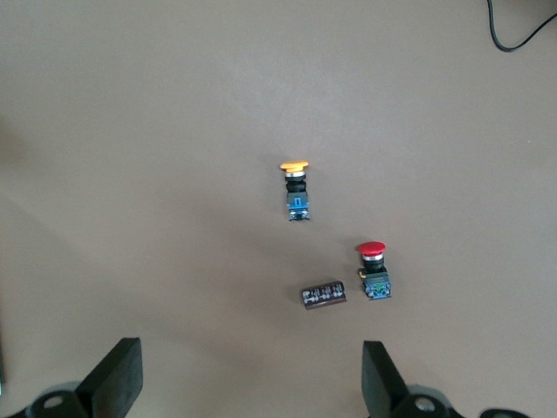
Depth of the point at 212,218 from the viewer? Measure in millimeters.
558 millimeters

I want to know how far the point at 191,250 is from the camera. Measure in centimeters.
56.6 centimeters

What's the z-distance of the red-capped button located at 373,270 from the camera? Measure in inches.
21.0 inches

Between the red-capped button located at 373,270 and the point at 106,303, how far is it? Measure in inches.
16.2 inches

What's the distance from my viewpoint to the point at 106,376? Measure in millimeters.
120 millimeters

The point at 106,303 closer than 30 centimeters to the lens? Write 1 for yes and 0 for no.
0

